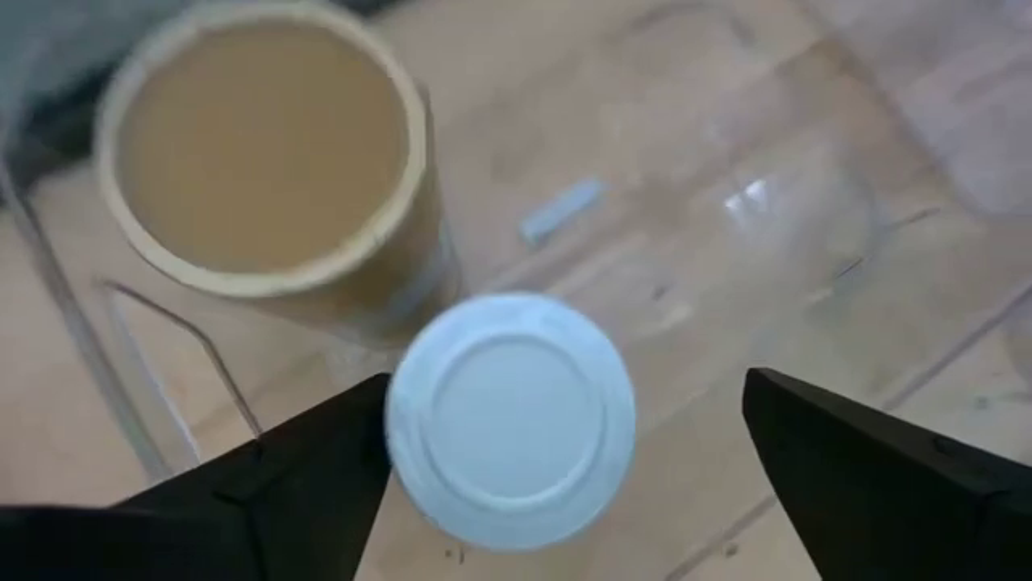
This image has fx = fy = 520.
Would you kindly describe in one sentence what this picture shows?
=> A slightly blurry view from above shows two dark gripper jaws on either side of a round, white-topped object, with a round tan item with a pale rim, a bent metal wire and clear plastic-like items on a wooden surface.
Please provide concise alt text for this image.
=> Gripper jaws around a round white lid
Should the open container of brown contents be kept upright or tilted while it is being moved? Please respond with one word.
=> Upright
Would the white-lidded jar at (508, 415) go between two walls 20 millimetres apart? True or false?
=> False
